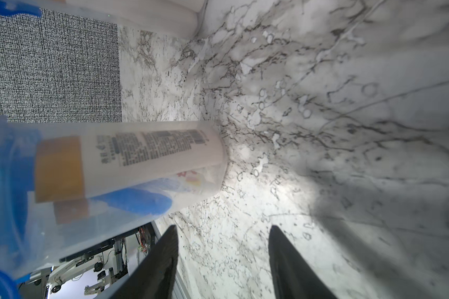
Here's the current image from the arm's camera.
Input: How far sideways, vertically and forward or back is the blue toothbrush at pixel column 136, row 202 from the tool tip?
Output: left by 5.6cm / up by 0.4cm / forward by 1.9cm
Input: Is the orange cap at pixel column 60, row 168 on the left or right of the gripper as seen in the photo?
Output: left
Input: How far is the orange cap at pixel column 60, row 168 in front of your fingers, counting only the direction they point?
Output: ~0.9cm
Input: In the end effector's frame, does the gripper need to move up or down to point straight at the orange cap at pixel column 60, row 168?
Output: up
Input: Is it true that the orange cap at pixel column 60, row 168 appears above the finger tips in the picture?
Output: yes
